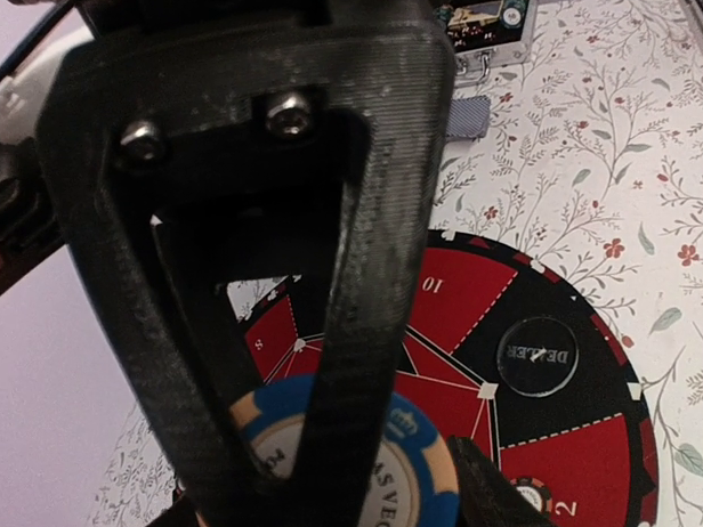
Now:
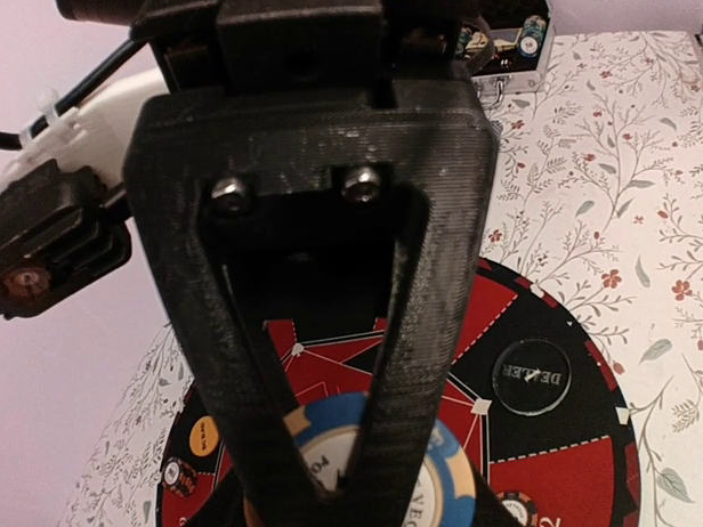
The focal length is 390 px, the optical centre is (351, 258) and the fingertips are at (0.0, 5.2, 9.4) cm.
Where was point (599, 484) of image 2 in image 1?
[615, 464]
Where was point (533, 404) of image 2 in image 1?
[541, 385]
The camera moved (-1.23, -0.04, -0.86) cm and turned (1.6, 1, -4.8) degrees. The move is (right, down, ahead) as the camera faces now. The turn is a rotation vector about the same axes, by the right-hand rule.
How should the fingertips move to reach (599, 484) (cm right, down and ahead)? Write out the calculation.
Match in image 1: (615, 464)
Lens distortion: too large to triangulate
Depth ≈ 18.9 cm
Right of the camera ≈ 16.2 cm
Down from the camera ≈ 14.8 cm
Offset = (right, down, depth) - fingertips = (16.2, 14.8, 18.9) - (0.0, 5.2, 9.4) = (16.2, 9.6, 9.5) cm
Is that point where the fingertips would close? no
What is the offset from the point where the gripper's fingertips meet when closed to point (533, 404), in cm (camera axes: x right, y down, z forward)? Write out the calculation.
Match in image 1: (541, 385)
Lens distortion: too large to triangulate
Depth ≈ 24.7 cm
Right of the camera ≈ 13.2 cm
Down from the camera ≈ 10.5 cm
Offset = (right, down, depth) - fingertips = (13.2, 10.5, 24.7) - (0.0, 5.2, 9.4) = (13.2, 5.3, 15.3) cm
Is that point where the fingertips would close? no
